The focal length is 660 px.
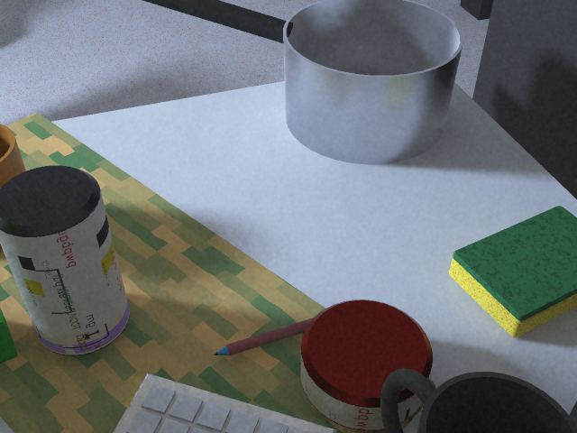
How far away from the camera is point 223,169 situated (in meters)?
0.620

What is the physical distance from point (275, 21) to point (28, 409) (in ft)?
1.346

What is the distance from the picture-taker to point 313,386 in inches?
16.24

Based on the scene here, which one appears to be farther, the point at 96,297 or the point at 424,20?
the point at 424,20

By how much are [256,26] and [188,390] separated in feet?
1.211

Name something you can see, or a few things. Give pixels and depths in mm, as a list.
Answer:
- pot [357,46]: 721 mm
- sponge [523,271]: 487 mm
- can [63,258]: 395 mm

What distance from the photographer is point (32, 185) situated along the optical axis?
0.407 metres

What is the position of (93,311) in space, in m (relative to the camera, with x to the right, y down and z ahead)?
(-0.129, 0.063, 0.434)

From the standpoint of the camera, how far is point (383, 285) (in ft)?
1.674

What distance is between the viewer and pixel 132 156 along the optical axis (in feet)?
2.082

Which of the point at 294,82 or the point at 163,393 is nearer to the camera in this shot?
the point at 163,393

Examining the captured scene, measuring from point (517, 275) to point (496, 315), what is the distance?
1.31 inches

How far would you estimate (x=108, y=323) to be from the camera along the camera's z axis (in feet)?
1.479

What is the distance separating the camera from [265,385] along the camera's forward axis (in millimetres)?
442

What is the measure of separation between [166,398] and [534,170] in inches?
15.83

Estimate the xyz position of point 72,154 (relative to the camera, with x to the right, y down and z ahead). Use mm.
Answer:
(-209, -60, 636)

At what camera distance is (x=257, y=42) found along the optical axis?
273.1 centimetres

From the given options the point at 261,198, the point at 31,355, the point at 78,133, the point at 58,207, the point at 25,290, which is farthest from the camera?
the point at 78,133
